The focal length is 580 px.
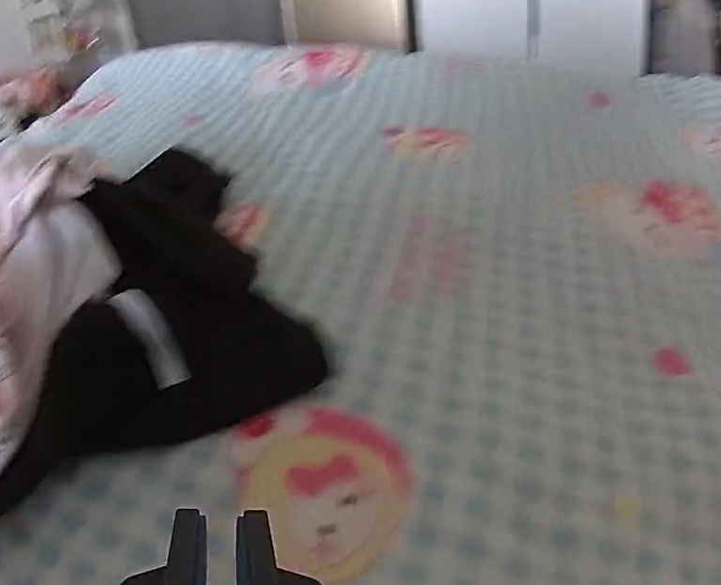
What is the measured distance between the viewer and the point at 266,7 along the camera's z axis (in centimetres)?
246.6

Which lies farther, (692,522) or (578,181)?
(578,181)

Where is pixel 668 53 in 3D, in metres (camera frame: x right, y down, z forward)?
(1.090, -0.839, 1.679)

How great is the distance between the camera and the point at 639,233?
65.9 cm

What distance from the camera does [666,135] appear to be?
85.8 centimetres

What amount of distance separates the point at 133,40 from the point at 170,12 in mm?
267

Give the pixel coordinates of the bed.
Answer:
[547, 292]

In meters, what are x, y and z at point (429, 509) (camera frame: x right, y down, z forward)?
(0.049, 0.138, 0.362)

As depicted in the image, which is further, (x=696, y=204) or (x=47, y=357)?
(x=696, y=204)

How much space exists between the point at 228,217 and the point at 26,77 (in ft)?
6.857

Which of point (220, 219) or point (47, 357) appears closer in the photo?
point (47, 357)

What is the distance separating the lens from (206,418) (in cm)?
39.5

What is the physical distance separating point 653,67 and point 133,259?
1931mm

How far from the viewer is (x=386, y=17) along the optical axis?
83.10 inches

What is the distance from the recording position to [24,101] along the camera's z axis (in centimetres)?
202.7

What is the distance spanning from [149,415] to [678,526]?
38.2 centimetres

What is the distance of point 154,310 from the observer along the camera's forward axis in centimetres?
43.3

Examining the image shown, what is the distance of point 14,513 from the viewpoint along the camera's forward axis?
1.000 ft
